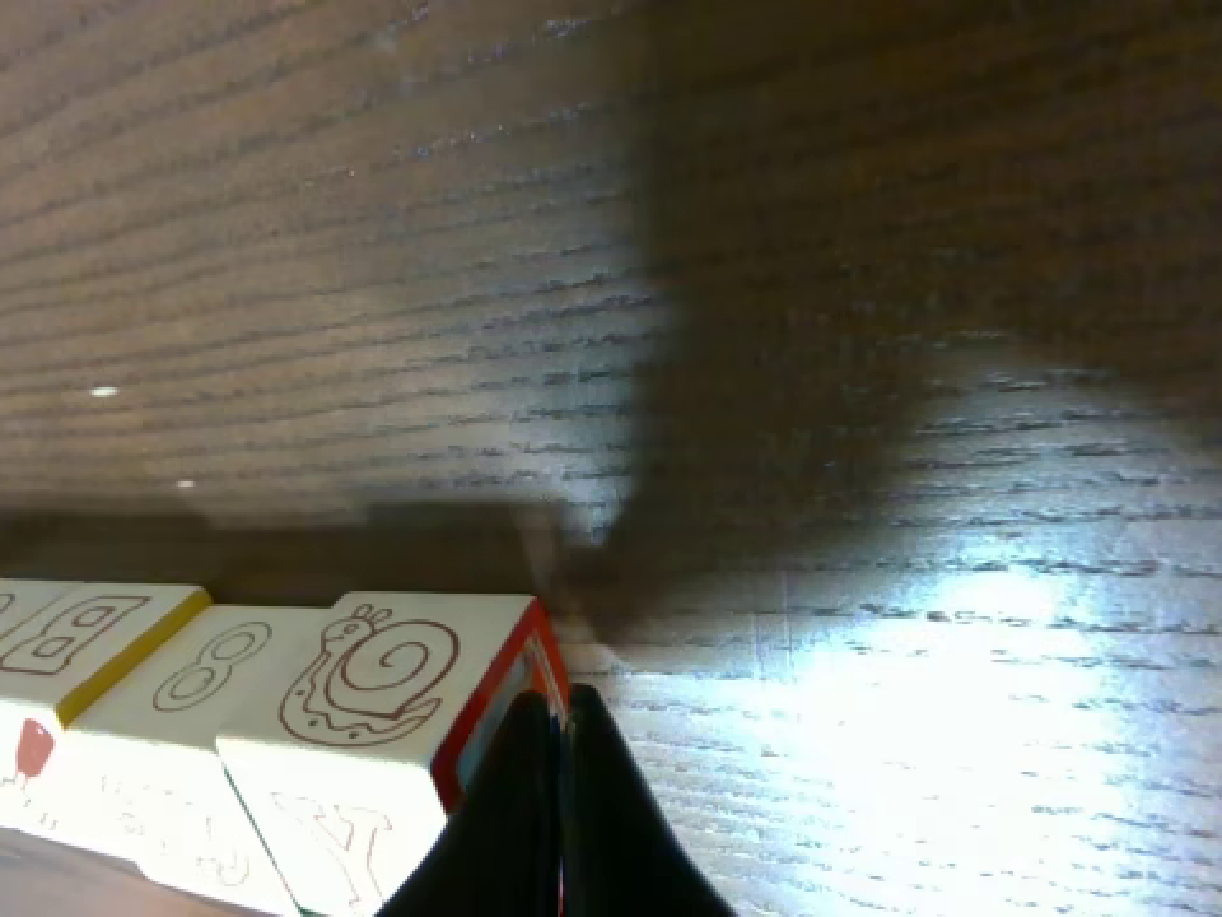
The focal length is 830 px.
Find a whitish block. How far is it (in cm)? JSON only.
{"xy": [355, 739], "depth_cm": 8.9}
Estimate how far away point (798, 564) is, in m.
0.087
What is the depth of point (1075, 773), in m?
0.086
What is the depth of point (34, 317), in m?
0.117
